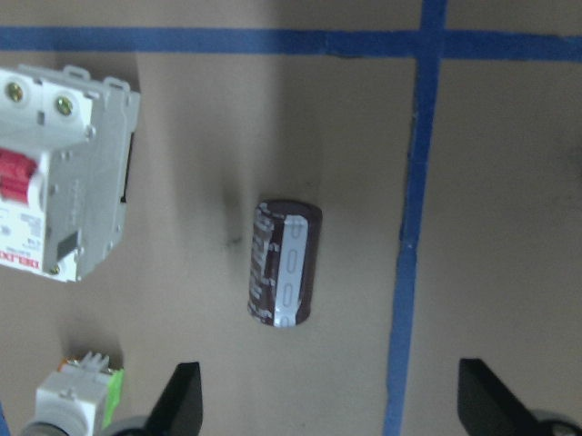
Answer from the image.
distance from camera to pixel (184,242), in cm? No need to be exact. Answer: 21 centimetres
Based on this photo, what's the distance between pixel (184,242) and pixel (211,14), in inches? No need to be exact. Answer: 4 inches
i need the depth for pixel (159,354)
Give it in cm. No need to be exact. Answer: 23 centimetres
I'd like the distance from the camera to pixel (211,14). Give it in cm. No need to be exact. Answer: 17 centimetres
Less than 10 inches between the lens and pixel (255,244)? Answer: yes
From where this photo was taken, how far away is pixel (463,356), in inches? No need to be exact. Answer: 9 inches
